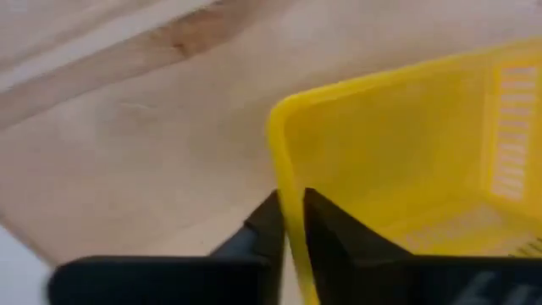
(1) Report the depth value at the spot at <48, 183>. I need it in inches.
Solution: 4.7 inches
(2) Based on this photo, what's the distance between the spot at <460, 245> and the spot at <111, 114>? I need it in inches.
Solution: 7.2 inches
(3) Does the spot at <111, 114> or the spot at <417, 120> sit farther from the camera?
Solution: The spot at <417, 120>
(4) For this image, determine the depth of the spot at <345, 286>. I need it in inches.
Solution: 2.4 inches
(5) How far does the spot at <52, 238> lie from the point of view of this shot? I need it in inches.
Solution: 5.0 inches
